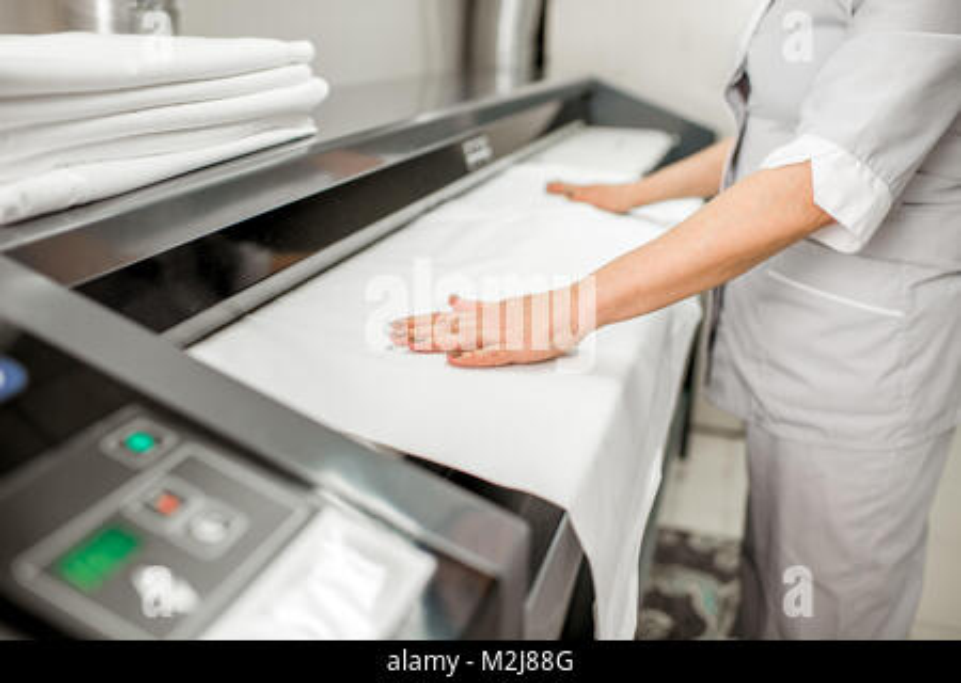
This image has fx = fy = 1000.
* **breadth of the sleeve cuff at [838, 191]:** 0.13 m
* **the gray trousers at [836, 538] measured width:** 0.41 m
* **the gray trousers at [836, 538] depth from viewpoint:** 1.48 m
